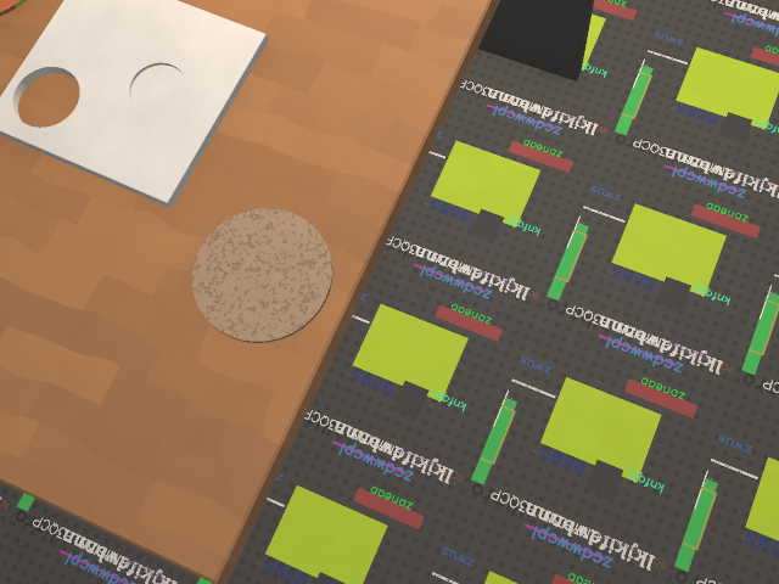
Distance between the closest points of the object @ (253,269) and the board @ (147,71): 0.04 m
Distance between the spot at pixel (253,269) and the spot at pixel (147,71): 0.19 m
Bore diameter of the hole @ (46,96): 0.05 m
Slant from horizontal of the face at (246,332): 1 degree
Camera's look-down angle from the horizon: 70 degrees
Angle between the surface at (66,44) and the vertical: 90 degrees
